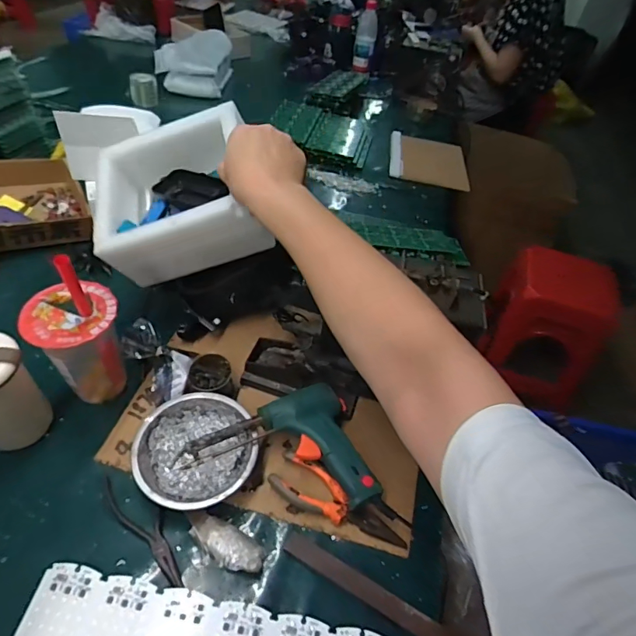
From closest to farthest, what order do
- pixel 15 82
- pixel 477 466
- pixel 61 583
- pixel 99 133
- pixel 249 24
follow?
pixel 477 466 < pixel 61 583 < pixel 99 133 < pixel 15 82 < pixel 249 24

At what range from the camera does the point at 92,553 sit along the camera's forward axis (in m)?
0.432

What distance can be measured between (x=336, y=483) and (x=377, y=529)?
0.202 ft

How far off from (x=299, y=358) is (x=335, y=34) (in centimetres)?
119.0

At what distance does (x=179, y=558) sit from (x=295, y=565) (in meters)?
0.114

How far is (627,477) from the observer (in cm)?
114.0

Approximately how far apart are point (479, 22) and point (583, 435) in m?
1.588

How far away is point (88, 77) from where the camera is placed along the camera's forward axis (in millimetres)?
1463

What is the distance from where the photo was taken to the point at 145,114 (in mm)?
722

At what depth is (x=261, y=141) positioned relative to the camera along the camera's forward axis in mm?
427

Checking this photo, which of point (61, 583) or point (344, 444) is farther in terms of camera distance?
point (344, 444)

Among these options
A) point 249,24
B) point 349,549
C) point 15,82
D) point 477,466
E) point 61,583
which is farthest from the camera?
point 249,24

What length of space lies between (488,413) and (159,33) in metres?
1.711

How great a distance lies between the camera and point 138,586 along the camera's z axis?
38.0 cm

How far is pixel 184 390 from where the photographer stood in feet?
1.743

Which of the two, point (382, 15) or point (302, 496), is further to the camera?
point (382, 15)

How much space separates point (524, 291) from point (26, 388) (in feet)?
4.142

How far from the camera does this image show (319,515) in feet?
1.544

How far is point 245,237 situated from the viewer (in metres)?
0.508

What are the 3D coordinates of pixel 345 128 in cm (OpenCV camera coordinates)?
(6.9, -47.5, 110.8)

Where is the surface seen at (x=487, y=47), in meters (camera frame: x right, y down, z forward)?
(0.629, -1.003, 1.634)

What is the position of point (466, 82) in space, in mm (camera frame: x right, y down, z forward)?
(570, -904, 1690)

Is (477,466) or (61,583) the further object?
(61,583)
